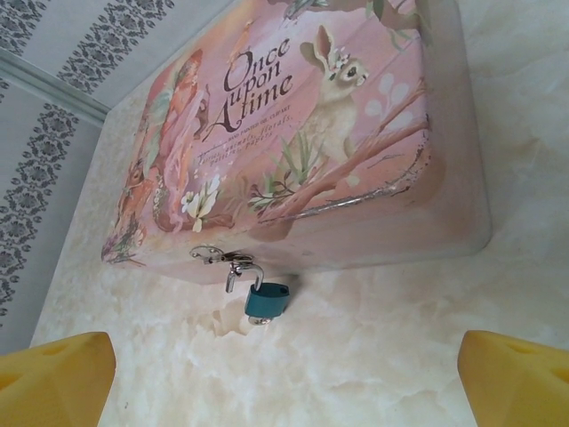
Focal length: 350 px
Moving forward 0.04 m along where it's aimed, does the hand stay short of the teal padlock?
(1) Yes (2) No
1
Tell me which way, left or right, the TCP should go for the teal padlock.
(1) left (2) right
1
